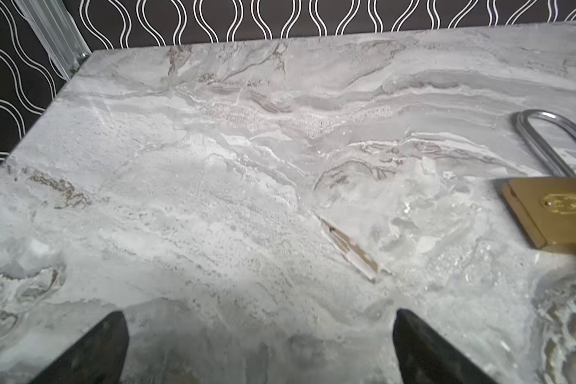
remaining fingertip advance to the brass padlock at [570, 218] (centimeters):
7.3
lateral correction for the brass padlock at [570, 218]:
right
